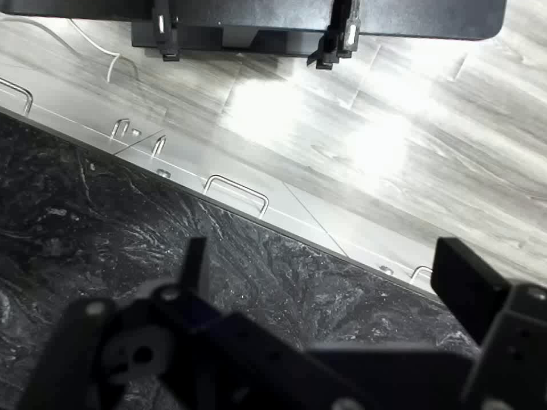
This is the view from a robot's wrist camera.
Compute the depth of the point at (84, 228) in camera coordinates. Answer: 53.2cm.
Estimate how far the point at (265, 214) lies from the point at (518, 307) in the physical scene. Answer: 46.1cm.
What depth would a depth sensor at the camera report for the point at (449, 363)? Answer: 9.4cm.
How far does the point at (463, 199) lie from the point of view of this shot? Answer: 60.8cm.
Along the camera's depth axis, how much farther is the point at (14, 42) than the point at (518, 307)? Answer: 35.8cm.
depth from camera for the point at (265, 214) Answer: 56.7cm.
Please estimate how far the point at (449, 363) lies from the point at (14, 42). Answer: 55.6cm.
